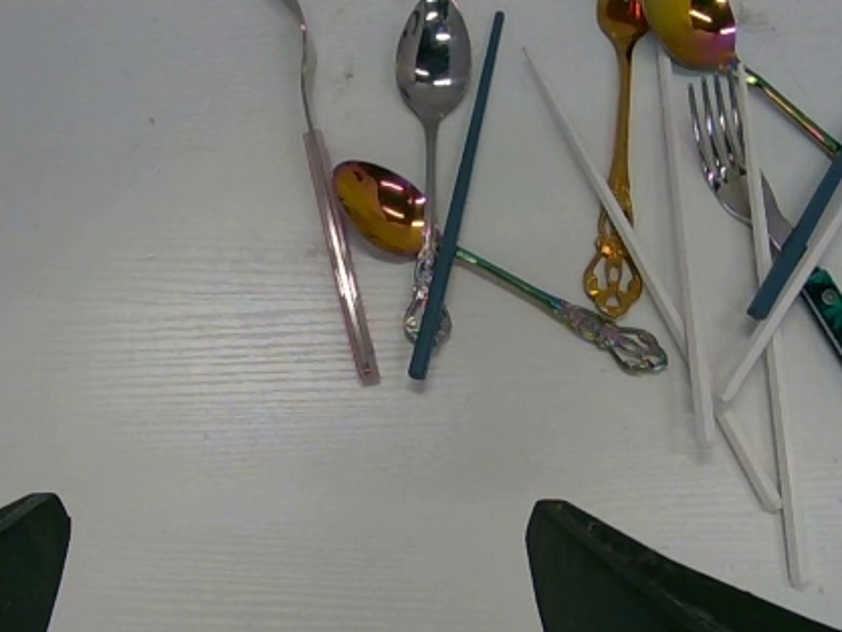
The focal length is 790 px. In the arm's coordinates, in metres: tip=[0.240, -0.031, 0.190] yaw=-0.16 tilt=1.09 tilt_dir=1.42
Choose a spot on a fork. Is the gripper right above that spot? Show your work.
Fork: at (318, 158)
Spot straight below the gripper: (320, 558)
Offset right in the image ≈ -0.002 m
Offset up in the image ≈ 0.176 m
Image right, in the arm's axes = (cos(yaw), sin(yaw)) = (cos(-0.16), sin(-0.16)) = (0.987, -0.159)
Image up, in the arm's axes = (-sin(yaw), cos(yaw)) = (0.159, 0.987)
Move = offset right × image right + offset up × image up = -0.002 × (0.987, -0.159) + 0.176 × (0.159, 0.987) = (0.026, 0.174) m
Target = tip + move = (0.240, -0.031) + (0.026, 0.174) = (0.266, 0.143) m
Distance to move = √(0.026² + 0.174²) = 0.176 m
Lined up (within 0.02 m)? 0.176 ≥ 0.02, so no
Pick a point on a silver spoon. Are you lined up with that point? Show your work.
Silver spoon: at (435, 53)
Spot straight below the gripper: (320, 558)
Offset right in the image ≈ 0.050 m
Offset up in the image ≈ 0.221 m
Image right, in the arm's axes = (cos(yaw), sin(yaw)) = (cos(-0.16), sin(-0.16)) = (0.987, -0.159)
Image up, in the arm's axes = (-sin(yaw), cos(yaw)) = (0.159, 0.987)
Move = offset right × image right + offset up × image up = 0.050 × (0.987, -0.159) + 0.221 × (0.159, 0.987) = (0.084, 0.210) m
Target = tip + move = (0.240, -0.031) + (0.084, 0.210) = (0.324, 0.179) m
Distance to move = √(0.084² + 0.210²) = 0.226 m
Lined up (within 0.02 m)? 0.226 ≥ 0.02, so no
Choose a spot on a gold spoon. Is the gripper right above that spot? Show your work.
Gold spoon: at (384, 204)
Spot straight below the gripper: (320, 558)
Offset right in the image ≈ 0.028 m
Offset up in the image ≈ 0.148 m
Image right, in the arm's axes = (cos(yaw), sin(yaw)) = (cos(-0.16), sin(-0.16)) = (0.987, -0.159)
Image up, in the arm's axes = (-sin(yaw), cos(yaw)) = (0.159, 0.987)
Move = offset right × image right + offset up × image up = 0.028 × (0.987, -0.159) + 0.148 × (0.159, 0.987) = (0.051, 0.142) m
Target = tip + move = (0.240, -0.031) + (0.051, 0.142) = (0.291, 0.111) m
Distance to move = √(0.051² + 0.142²) = 0.151 m
Lined up (within 0.02 m)? 0.151 ≥ 0.02, so no
